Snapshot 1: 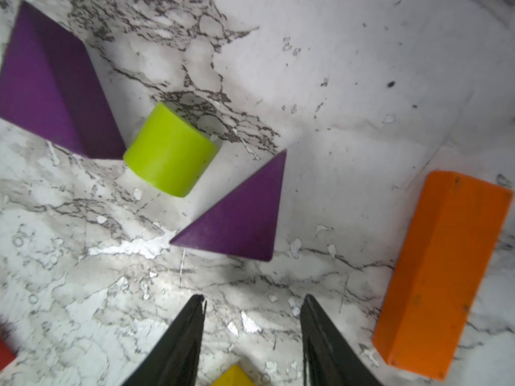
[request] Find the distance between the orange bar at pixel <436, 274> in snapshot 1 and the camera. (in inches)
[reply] 4 inches.
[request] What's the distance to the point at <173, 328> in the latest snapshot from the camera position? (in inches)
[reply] 3 inches.
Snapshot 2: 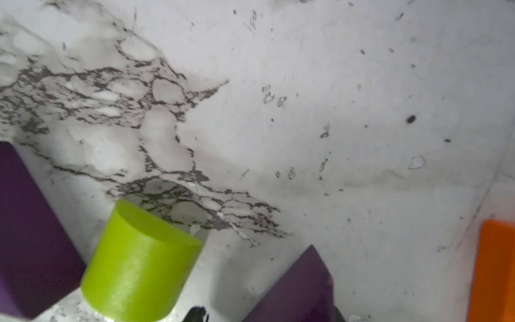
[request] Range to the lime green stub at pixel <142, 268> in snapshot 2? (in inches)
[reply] 3 inches.
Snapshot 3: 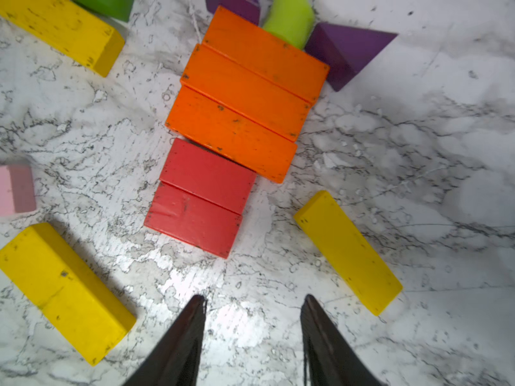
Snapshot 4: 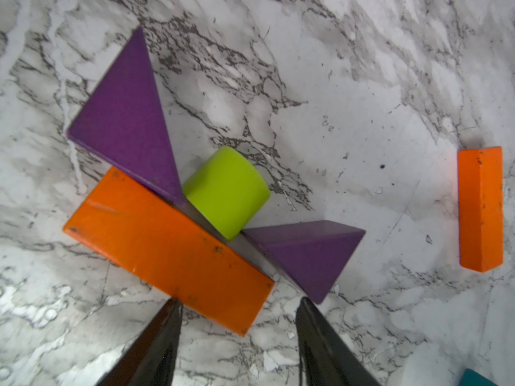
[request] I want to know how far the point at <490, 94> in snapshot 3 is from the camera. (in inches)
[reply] 7 inches.
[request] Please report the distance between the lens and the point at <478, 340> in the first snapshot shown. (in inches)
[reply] 5 inches.
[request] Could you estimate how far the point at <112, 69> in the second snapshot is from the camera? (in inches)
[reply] 4 inches.
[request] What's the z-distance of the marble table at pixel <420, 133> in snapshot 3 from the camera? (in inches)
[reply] 7 inches.
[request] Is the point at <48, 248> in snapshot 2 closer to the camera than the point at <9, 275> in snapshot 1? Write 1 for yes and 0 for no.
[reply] 1
